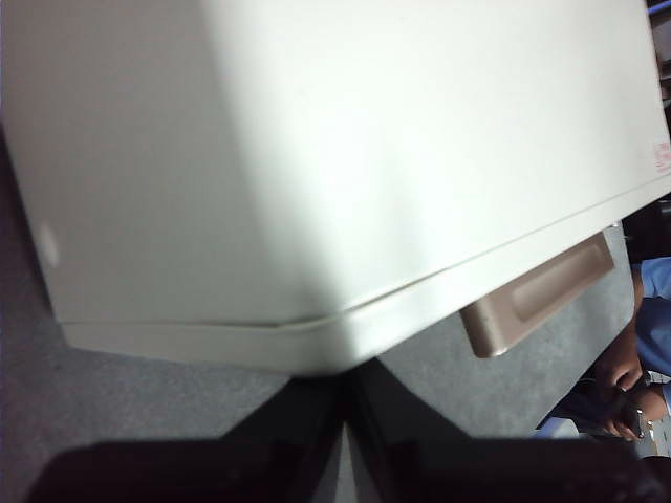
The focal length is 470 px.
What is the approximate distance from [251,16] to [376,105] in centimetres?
3.2

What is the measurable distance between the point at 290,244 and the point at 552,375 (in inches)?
24.89

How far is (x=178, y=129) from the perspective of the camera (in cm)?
10.9

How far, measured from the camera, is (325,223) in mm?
96

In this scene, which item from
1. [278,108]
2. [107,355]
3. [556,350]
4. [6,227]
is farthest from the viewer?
[556,350]

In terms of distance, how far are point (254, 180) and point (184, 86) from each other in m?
0.03

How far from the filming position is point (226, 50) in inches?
3.63

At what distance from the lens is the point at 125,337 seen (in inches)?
6.89

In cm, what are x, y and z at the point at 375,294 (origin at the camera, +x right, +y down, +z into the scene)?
(0.7, 0.9, 10.3)

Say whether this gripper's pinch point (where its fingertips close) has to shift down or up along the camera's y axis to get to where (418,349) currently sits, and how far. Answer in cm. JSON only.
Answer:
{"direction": "down", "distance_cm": 6.2}

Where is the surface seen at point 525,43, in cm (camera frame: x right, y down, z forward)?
(5.9, -6.8, 15.5)

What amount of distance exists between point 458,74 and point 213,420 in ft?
0.84

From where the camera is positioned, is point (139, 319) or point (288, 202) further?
point (139, 319)

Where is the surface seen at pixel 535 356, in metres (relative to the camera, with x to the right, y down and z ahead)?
(0.243, 0.133, 0.606)

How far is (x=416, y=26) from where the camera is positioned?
0.12 meters

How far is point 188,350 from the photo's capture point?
0.14m

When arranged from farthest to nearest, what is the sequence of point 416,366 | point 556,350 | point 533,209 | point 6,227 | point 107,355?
1. point 556,350
2. point 416,366
3. point 107,355
4. point 6,227
5. point 533,209

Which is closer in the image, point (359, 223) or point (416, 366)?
point (359, 223)

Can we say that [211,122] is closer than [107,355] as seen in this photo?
Yes

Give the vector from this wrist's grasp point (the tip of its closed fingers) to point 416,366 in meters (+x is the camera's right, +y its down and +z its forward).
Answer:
(0.067, 0.077, 0.321)

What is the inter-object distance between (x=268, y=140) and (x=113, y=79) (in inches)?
2.37

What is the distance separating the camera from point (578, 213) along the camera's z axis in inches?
6.81

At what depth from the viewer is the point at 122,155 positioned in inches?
5.25

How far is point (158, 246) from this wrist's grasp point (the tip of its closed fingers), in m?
0.06

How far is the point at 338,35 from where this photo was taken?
3.99 inches

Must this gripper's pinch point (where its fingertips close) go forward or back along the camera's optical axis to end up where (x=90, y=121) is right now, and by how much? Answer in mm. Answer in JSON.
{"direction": "forward", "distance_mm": 19}

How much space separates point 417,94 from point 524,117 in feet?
0.17
